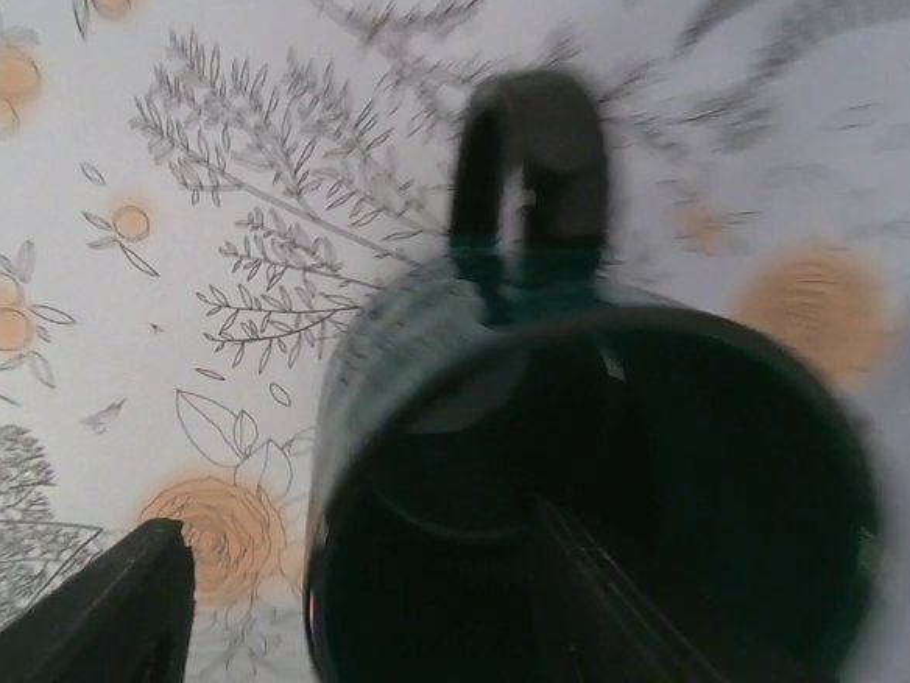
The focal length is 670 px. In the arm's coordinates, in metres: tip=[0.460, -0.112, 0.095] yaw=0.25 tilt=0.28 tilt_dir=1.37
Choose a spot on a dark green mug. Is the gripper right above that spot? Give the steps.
Dark green mug: at (399, 389)
Going straight down, the gripper lands at: (343, 392)
Gap right in the picture ≈ 0.003 m
Gap up in the picture ≈ 0.024 m
Picture right, in the arm's axes = (cos(yaw), sin(yaw)) = (cos(0.25), sin(0.25)) = (0.969, 0.247)
Picture up, in the arm's axes = (-sin(yaw), cos(yaw)) = (-0.247, 0.969)
Move = gap right * picture right + gap up * picture up = 0.003 * (0.969, 0.247) + 0.024 * (-0.247, 0.969) = (-0.003, 0.024) m
Goal = tip + move = (0.460, -0.112) + (-0.003, 0.024) = (0.457, -0.088) m
Distance to move = sqrt((-0.003)^2 + 0.024^2) = 0.024 m
Lined up (within 0.02 m)? 0.024 >= 0.02, so no
